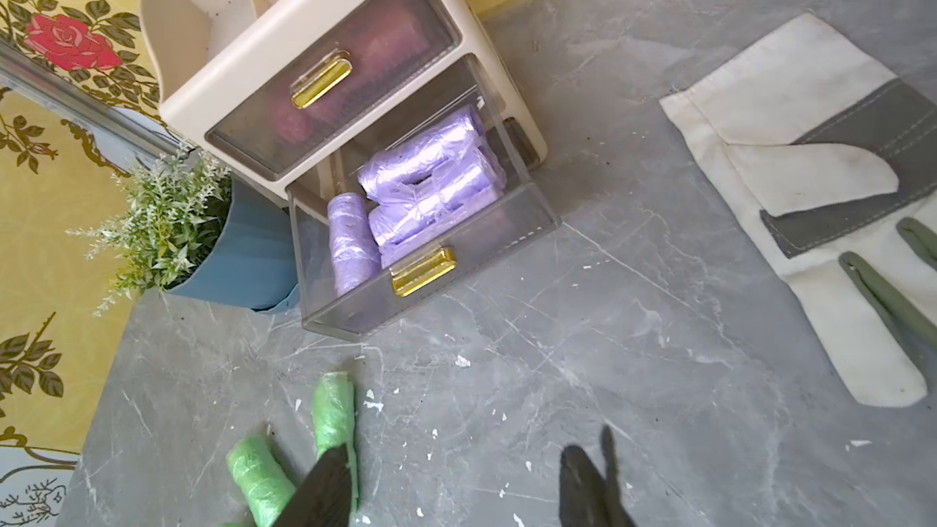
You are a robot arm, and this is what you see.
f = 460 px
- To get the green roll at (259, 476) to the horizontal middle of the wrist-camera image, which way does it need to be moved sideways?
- right
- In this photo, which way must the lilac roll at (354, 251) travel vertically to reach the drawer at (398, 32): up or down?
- up
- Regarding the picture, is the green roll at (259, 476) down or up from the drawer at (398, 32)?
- down
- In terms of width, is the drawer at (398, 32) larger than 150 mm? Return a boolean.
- false
